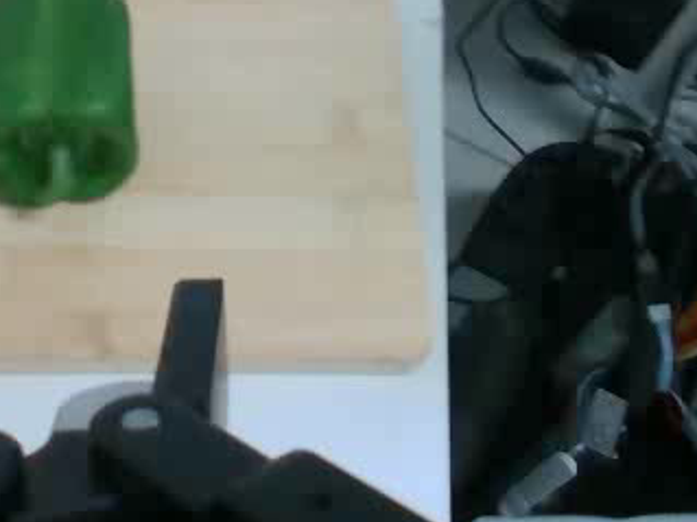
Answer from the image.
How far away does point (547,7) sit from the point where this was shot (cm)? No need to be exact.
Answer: 139 cm
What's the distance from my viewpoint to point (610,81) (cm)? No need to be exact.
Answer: 135 cm
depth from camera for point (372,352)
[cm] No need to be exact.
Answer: 53 cm
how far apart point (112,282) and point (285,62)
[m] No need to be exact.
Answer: 0.13 m
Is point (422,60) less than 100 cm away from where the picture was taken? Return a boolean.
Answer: True
